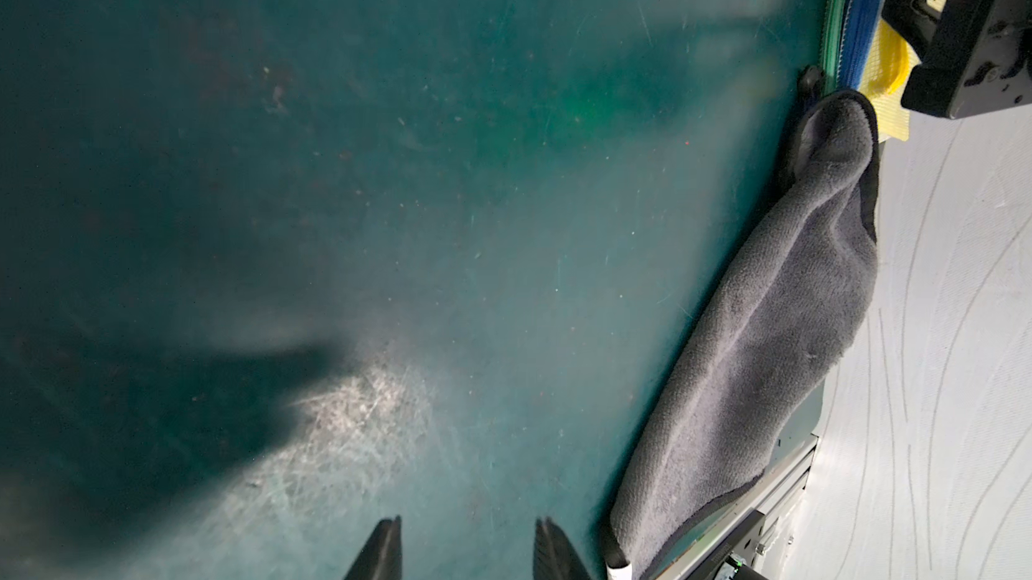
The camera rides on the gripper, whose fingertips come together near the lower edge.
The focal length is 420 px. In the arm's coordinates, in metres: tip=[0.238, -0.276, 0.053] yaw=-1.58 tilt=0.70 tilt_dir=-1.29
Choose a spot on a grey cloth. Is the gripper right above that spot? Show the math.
Grey cloth: at (778, 323)
Going straight down, the gripper lands at: (384, 456)
Offset right in the picture ≈ 0.267 m
Offset up in the picture ≈ -0.007 m (measured parallel to the ground, though from here the point appears above the landing spot)
Picture right, in the arm's axes = (cos(yaw), sin(yaw)) = (cos(-1.58), sin(-1.58)) = (-0.009, -1.000)
Picture up, in the arm's axes = (-sin(yaw), cos(yaw)) = (1.000, -0.009)
Move = offset right × picture right + offset up × picture up = 0.267 × (-0.009, -1.000) + (-0.007) × (1.000, -0.009) = (-0.009, -0.267) m
Goal = tip + move = (0.238, -0.276) + (-0.009, -0.267) = (0.229, -0.543) m
Distance to move = √((-0.009)² + (-0.267)²) = 0.267 m
Lined up (within 0.02 m)? 0.267 ≥ 0.02, so no
